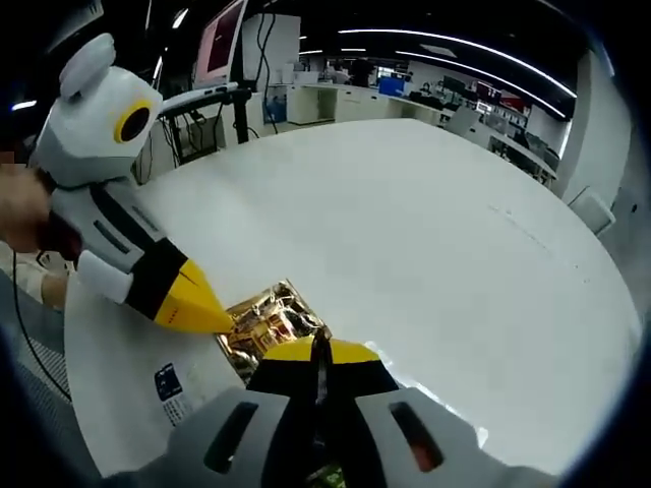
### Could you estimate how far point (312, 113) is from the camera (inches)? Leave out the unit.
124.4

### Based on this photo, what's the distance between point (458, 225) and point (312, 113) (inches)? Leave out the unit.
145.2

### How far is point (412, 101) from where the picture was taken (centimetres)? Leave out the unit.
188.1

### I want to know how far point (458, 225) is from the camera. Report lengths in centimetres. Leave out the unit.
22.6

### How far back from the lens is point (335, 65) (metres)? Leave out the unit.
3.605

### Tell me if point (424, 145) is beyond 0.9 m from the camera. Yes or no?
no

